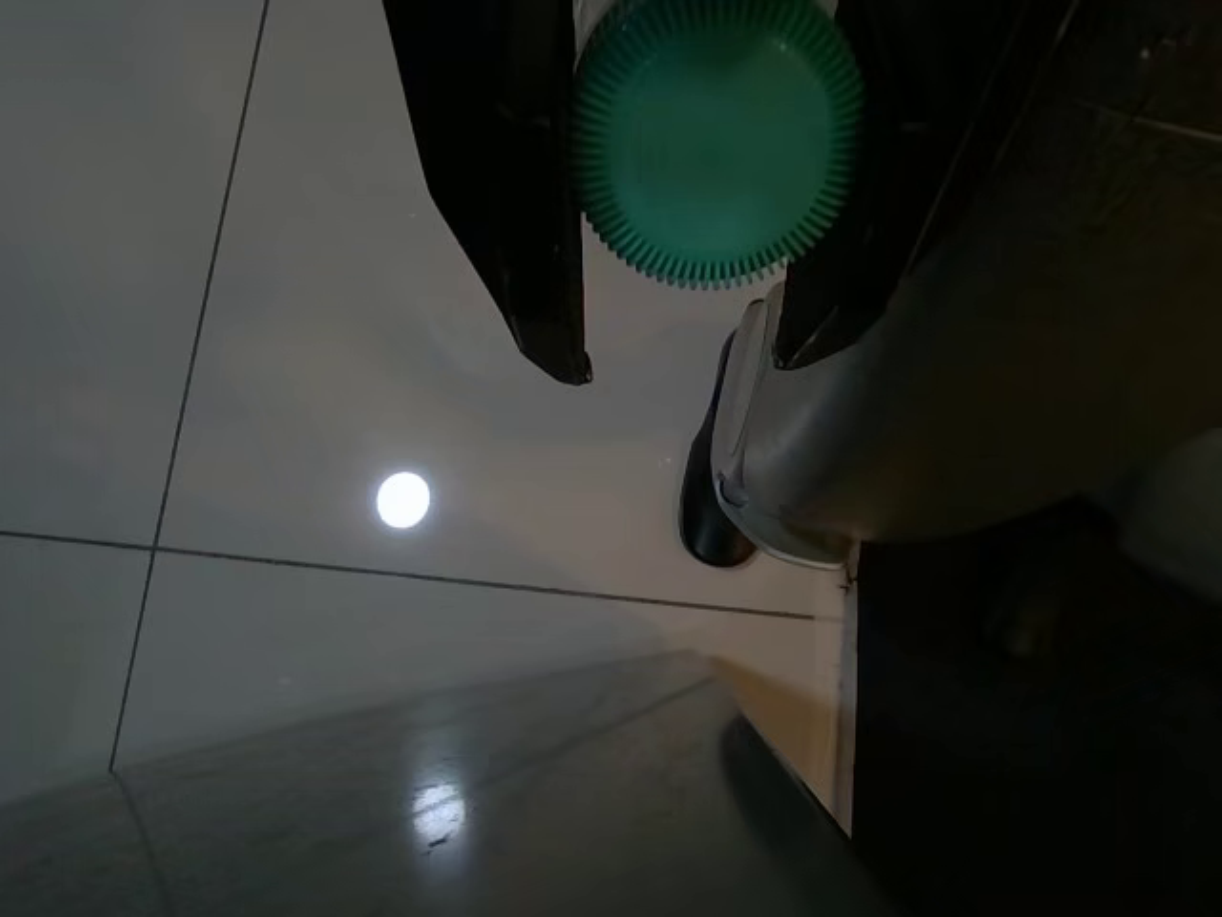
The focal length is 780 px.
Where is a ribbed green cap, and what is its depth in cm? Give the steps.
Pixel: (716, 142)
Endpoints: (575, 143), (856, 143)
Span in the image = 856 - 575 = 281 px
Real span ≈ 2.8 cm
Distance from the camera = focal length * real span / span in the image = 780 * 2.8 / 281 = 7.8 cm
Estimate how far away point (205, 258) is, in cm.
62.1
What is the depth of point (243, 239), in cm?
62.4
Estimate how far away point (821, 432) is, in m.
0.178
